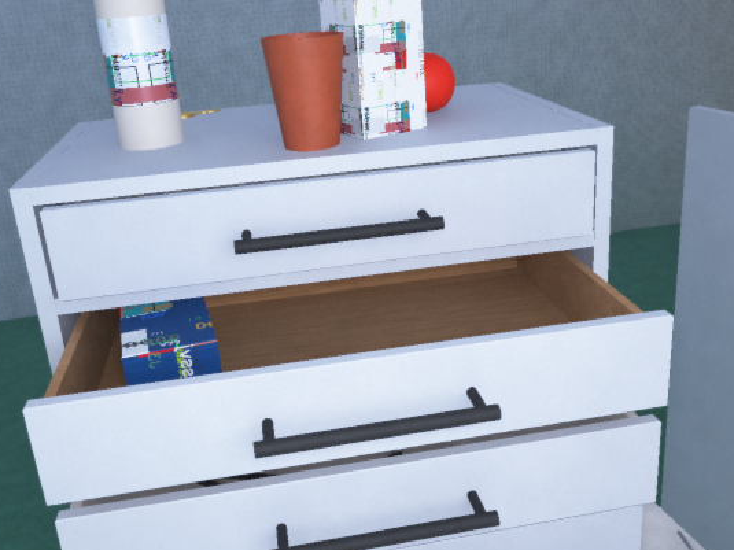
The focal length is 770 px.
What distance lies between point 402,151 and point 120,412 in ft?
0.97

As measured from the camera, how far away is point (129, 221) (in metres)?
0.60

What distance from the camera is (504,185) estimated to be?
25.42 inches

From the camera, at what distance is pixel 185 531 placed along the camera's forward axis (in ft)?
1.85

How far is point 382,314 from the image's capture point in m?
0.77

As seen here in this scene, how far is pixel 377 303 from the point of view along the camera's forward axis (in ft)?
2.61

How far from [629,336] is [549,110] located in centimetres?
27.5

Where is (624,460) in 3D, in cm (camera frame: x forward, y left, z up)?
(60.7, -20.1, -14.4)

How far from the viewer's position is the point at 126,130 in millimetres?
695

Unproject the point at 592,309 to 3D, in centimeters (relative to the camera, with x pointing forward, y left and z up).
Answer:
(67.5, -19.7, -3.0)

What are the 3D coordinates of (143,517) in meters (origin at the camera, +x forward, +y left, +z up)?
(0.553, 0.157, -0.170)

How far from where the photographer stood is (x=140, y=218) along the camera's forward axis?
0.60 meters

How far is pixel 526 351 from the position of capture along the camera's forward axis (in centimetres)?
54.9

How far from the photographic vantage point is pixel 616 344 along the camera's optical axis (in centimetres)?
56.0
